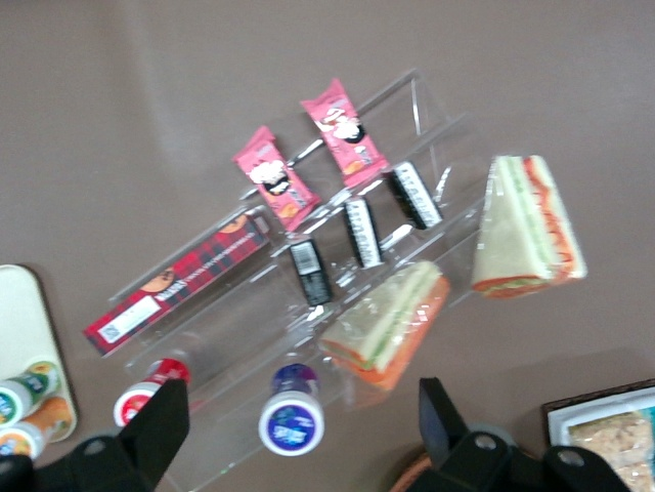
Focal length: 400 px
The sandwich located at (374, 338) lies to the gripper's right.
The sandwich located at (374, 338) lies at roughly thirteen inches from the camera.
